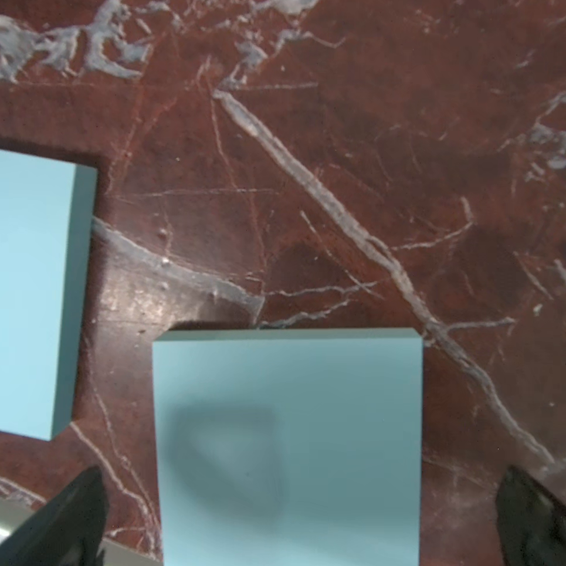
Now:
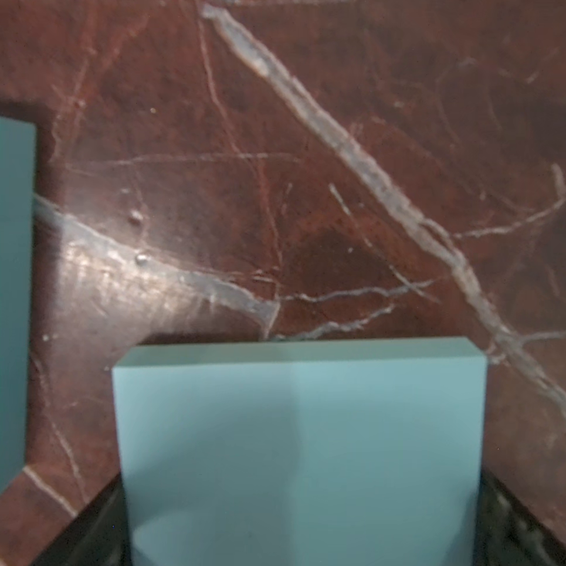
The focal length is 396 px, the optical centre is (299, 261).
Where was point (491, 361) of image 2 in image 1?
[425, 344]
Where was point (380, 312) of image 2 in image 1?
[339, 305]
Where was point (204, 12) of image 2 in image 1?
[214, 94]
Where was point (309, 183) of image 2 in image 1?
[286, 210]
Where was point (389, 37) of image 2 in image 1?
[340, 110]
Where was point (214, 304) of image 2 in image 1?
[217, 297]
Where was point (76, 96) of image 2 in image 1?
[126, 149]
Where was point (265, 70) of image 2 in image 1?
[256, 132]
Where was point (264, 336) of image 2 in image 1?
[253, 322]
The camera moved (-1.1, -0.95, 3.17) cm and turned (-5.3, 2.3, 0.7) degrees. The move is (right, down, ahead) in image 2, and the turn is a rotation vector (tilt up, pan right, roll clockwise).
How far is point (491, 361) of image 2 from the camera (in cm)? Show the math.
Same point in image 1: (425, 344)
Lens distortion: small, but non-square pixels can throw off triangulation
Estimated depth ≈ 9.1 cm
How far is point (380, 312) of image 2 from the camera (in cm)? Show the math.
Same point in image 1: (339, 305)
Lens distortion: small
Corrected for the turn = (339, 305) rotated by (5.3, -2.3, -0.7) degrees = (323, 268)
Disparity in x = 323 - 380 = -57 px
Pixels from centre = 323 - 299 = 24 px
Depth = (focal length × move right - pixels from centre × move ahead) / disparity = (396 × (-1.1) - 24 × 3.17) / (-57) = (-435.6 - 76.08) / (-57) = -511.68 / (-57) = 9.0 cm
